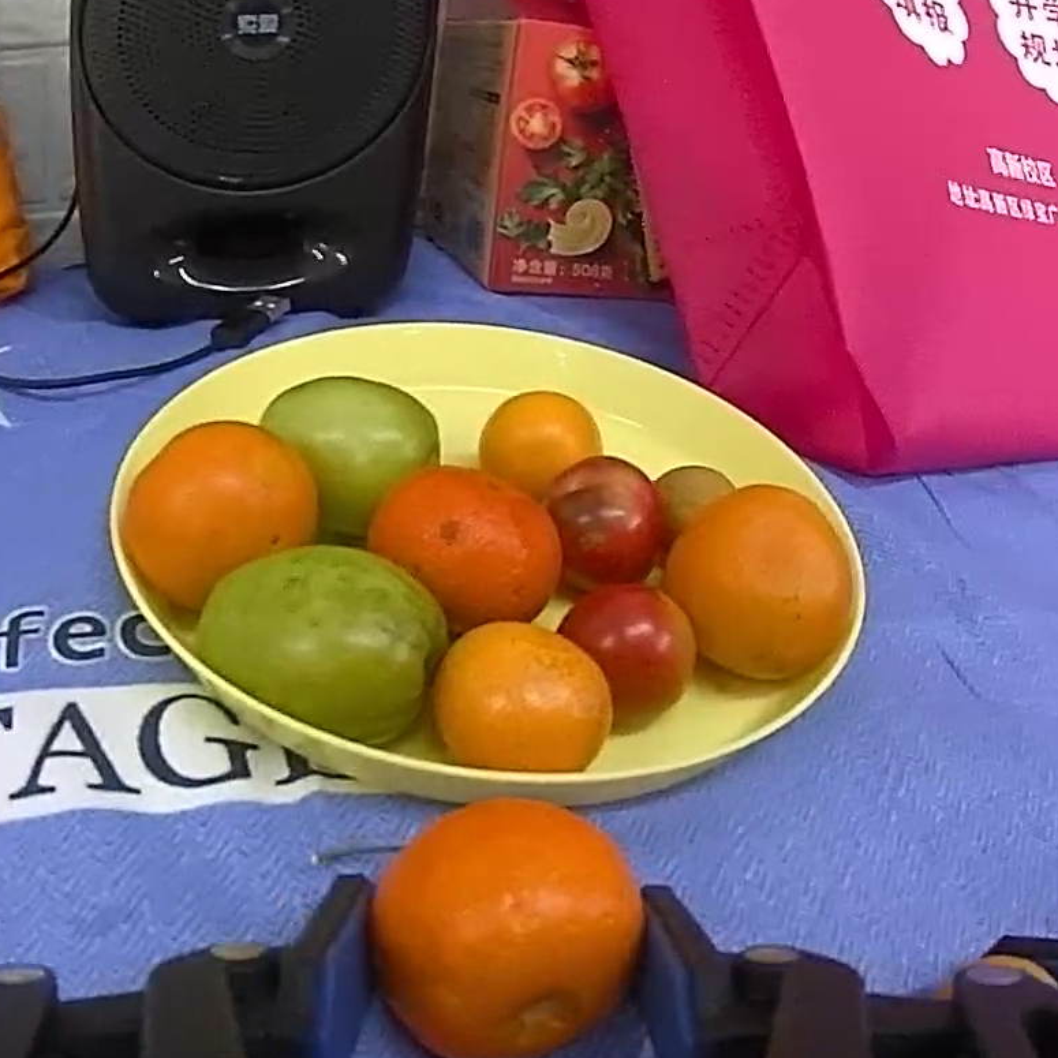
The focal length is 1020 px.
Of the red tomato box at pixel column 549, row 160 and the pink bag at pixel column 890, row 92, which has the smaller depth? The pink bag
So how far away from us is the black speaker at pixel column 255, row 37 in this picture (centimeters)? Approx. 28.2 cm
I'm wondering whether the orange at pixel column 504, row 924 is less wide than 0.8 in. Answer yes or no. No
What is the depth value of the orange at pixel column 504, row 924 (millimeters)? Approx. 126 mm
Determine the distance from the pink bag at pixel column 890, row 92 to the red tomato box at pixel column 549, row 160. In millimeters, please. Approx. 132 mm
